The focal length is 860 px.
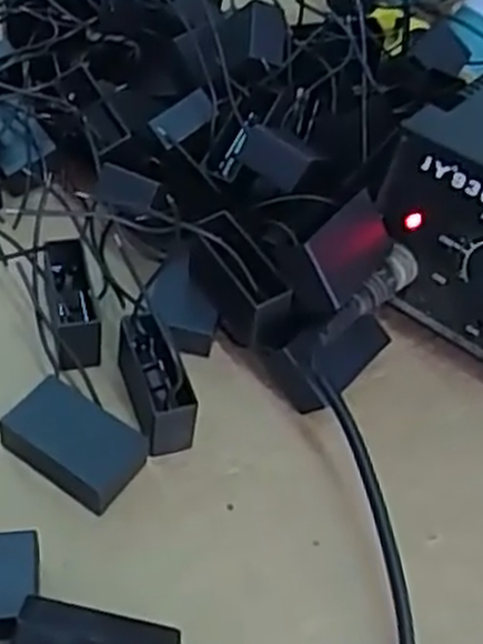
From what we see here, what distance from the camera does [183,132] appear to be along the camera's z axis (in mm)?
376

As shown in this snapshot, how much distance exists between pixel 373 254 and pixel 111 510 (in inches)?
5.95

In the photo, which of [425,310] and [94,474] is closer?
[94,474]

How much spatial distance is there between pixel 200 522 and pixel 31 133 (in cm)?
20.7

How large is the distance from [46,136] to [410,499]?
232 millimetres

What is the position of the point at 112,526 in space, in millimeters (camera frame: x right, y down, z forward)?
(-47, 73, 309)

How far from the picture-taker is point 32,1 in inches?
17.81

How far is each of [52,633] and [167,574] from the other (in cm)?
6.0

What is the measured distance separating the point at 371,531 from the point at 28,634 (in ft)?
0.43

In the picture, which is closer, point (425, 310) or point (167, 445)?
point (167, 445)

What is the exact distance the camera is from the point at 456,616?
308mm

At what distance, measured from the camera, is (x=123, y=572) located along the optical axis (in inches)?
11.78

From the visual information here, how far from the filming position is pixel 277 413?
13.91 inches

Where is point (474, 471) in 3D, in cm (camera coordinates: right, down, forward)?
(8.8, 5.7, 34.9)

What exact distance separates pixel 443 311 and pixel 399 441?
0.06 meters

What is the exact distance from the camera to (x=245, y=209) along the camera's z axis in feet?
1.20

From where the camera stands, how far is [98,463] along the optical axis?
0.31 meters

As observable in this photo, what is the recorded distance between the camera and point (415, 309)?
0.38 meters

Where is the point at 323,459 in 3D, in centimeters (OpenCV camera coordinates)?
(3.1, 5.2, 34.1)

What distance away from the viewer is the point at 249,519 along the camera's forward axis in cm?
32.0
